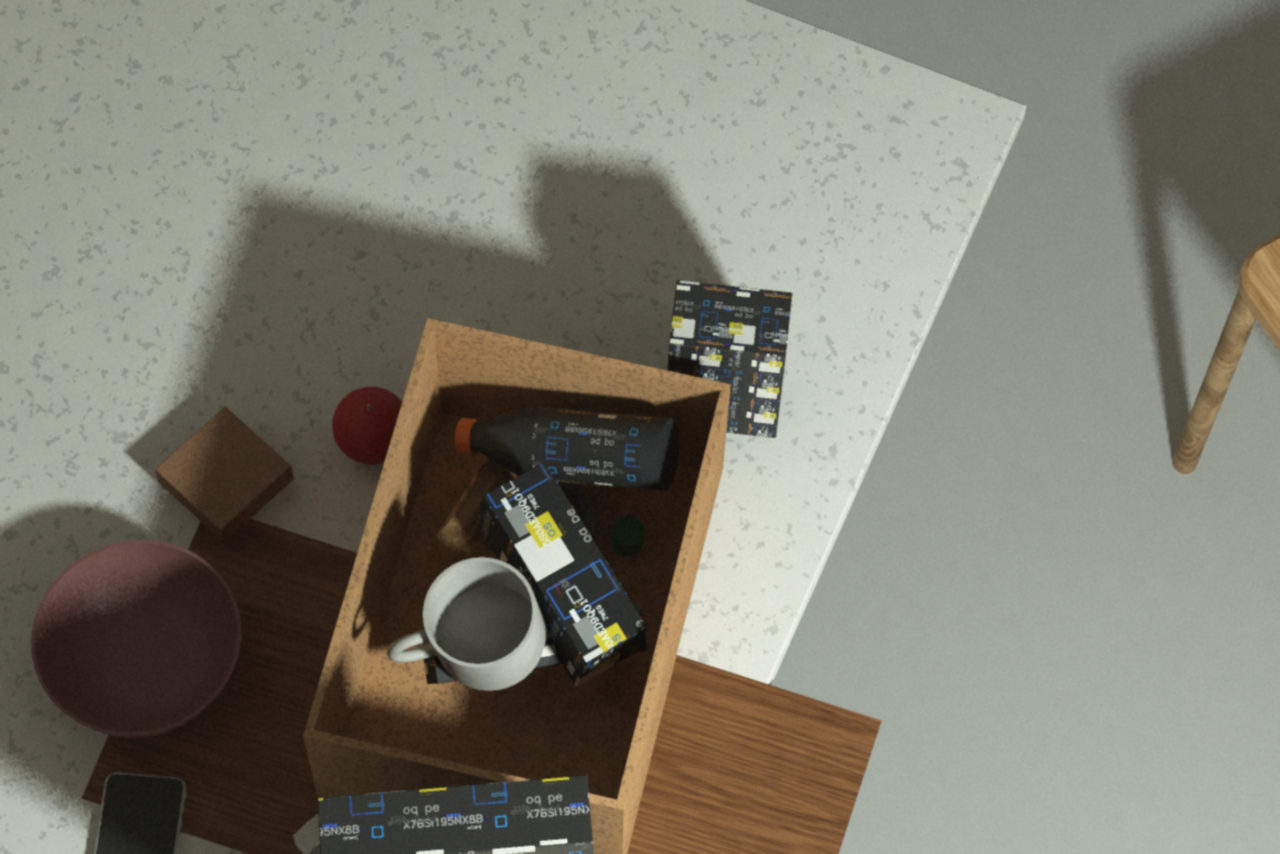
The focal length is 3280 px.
Operator: Determine whether the bowl located at (136, 638) is located at a distance greater than 5 ft from the camera.
Robot: Yes
Operator: Depth estimate for the mug located at (479, 625), please. Give it in feet.
Robot: 8.8
Operator: Let me know the depth of the cap located at (627, 536). Give it in feet.
Robot: 9.3
Operator: Give me the range from the camera to the box located at (562, 572). Give it in feet.
Robot: 8.7
Operator: Give me the depth of point (401, 0). Give it in feet.
Robot: 10.1
